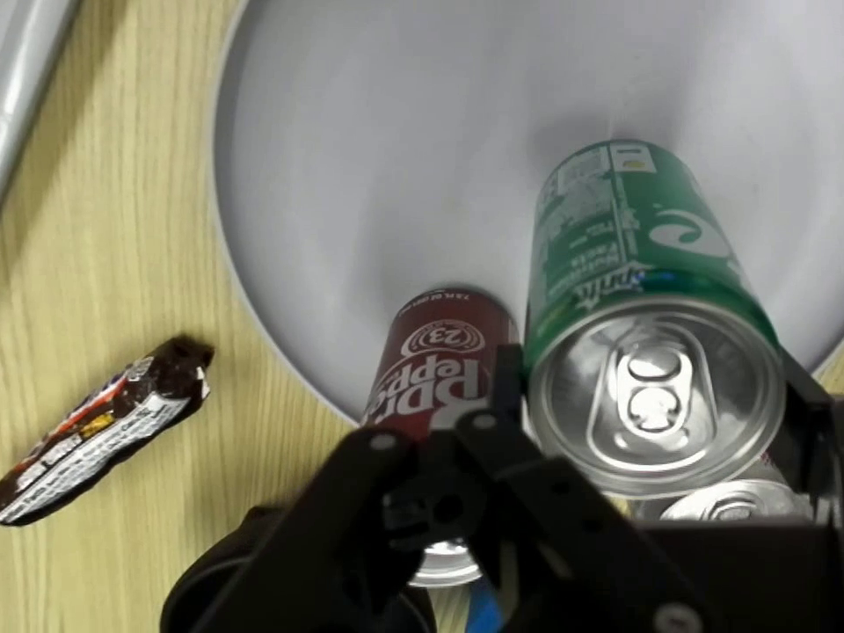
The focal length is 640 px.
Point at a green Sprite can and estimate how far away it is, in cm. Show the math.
Position in the image: (650, 345)
Endpoints: (528, 326), (762, 310)
Size in pixels = √((762 - 528)² + (326 - 310)²) = 235 px
Real size ≈ 5.2 cm
Distance from the camera = focal length · real size / size in pixels = 640 · 5.2 / 235 = 14.2 cm
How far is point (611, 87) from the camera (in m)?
0.235
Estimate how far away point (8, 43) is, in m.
0.217
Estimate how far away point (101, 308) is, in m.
0.276
